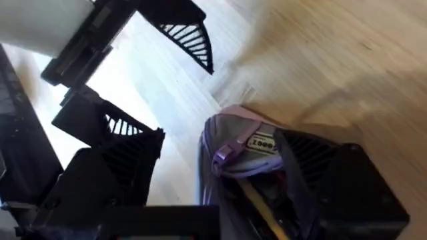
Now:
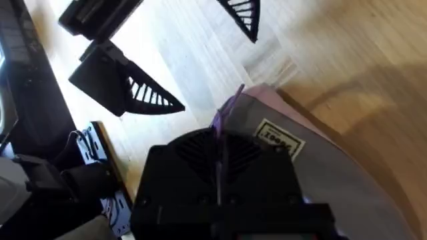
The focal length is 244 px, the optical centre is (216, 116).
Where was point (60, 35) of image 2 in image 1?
[43, 87]
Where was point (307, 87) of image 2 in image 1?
[266, 105]
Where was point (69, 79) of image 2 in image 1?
[52, 123]
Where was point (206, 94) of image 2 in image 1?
[182, 123]
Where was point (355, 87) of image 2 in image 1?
[304, 100]
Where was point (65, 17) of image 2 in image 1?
[46, 71]
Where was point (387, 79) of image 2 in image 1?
[327, 91]
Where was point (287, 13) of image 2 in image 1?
[240, 46]
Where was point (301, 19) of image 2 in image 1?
[252, 50]
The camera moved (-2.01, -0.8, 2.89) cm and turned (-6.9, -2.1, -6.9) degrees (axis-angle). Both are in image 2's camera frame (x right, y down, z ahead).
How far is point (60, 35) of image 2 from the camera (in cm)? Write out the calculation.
In image 1: (43, 87)
Lens distortion: small
Corrected for the turn = (43, 87) rotated by (6.9, 2.1, 6.9) degrees = (58, 37)
Parallax in x = 58 − 60 = -2 px, too small to triangulate
Depth ≈ 48.7 cm
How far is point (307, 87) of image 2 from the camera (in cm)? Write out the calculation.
In image 1: (266, 105)
Lens distortion: small
Corrected for the turn = (266, 105) rotated by (6.9, 2.1, 6.9) degrees = (279, 82)
Parallax in x = 279 − 307 = -28 px
Pixels from centre = 279 − 216 = 63 px
Depth = (focal length × move right − pixels from centre × move ahead) / parallax = (244 × (-2.01) − 63 × 2.89) / (-28) = (-490.44 − 182.07) / (-28) = -672.51 / (-28) = 24.0 cm
